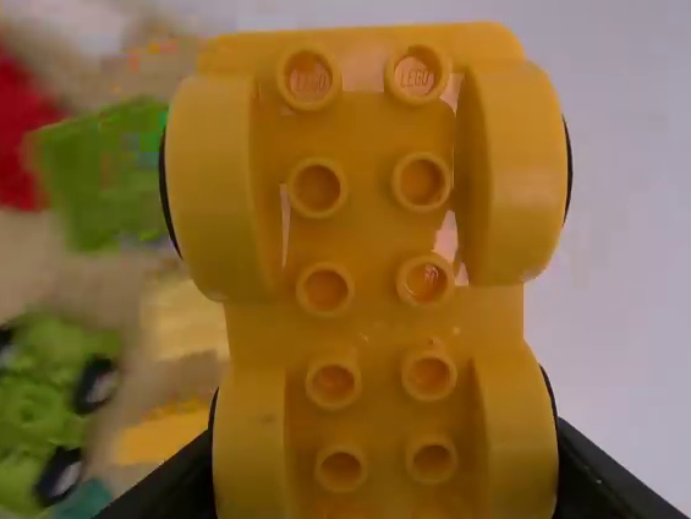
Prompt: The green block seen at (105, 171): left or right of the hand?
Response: left

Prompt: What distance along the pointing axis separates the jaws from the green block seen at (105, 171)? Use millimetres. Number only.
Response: 150

